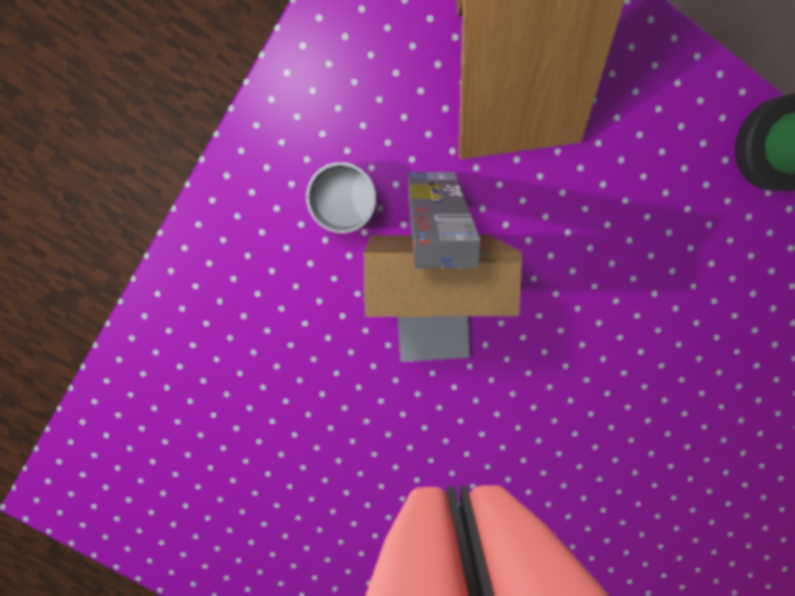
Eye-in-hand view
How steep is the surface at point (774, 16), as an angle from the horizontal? 90 deg.
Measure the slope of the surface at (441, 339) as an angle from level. 0 deg.
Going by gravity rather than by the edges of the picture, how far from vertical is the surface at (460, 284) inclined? 90 deg.
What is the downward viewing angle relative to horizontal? 78 deg.
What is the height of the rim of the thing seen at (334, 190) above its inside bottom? 3 centimetres.
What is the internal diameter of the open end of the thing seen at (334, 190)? 6 centimetres.
